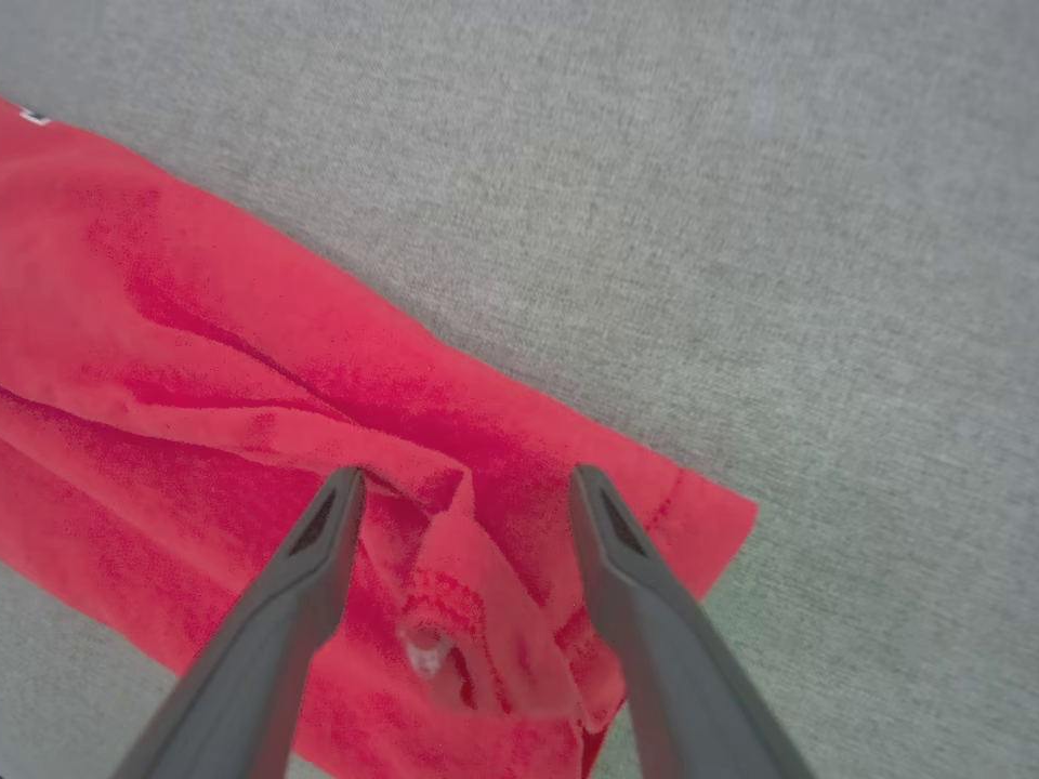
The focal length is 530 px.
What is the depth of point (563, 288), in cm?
13.7
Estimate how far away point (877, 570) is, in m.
0.119
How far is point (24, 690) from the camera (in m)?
0.170
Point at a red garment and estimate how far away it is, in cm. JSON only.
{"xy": [84, 358], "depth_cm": 14.1}
